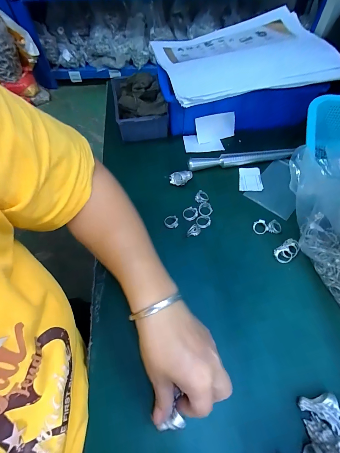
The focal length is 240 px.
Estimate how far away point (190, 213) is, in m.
0.379
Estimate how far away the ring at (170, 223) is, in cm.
37.7
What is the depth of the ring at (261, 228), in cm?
36.8
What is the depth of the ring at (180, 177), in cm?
40.9
